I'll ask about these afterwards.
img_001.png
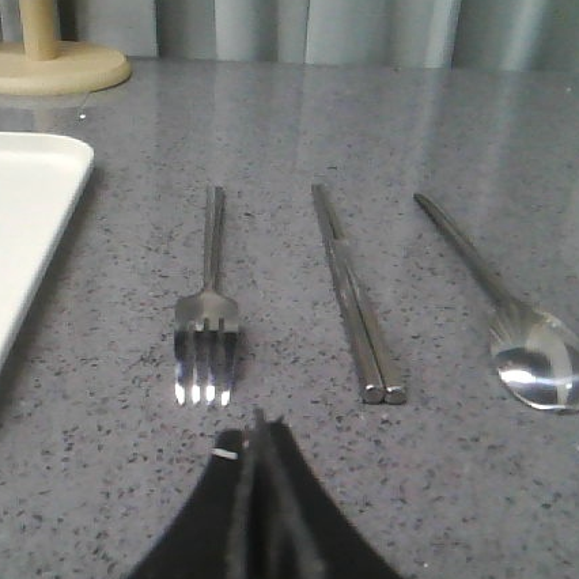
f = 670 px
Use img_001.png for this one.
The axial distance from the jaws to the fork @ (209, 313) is 129 millimeters.
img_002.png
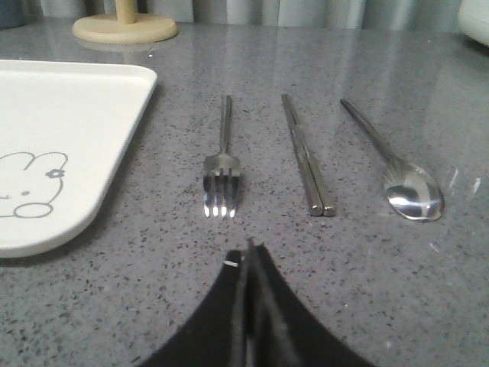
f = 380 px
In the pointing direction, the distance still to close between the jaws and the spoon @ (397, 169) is 155 millimeters.
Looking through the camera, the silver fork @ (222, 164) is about 243 millimeters away.
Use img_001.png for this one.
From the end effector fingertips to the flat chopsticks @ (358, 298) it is 166 millimeters.
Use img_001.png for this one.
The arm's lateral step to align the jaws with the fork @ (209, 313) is 17 millimeters to the left.
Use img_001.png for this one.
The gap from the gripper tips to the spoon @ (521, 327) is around 184 millimeters.
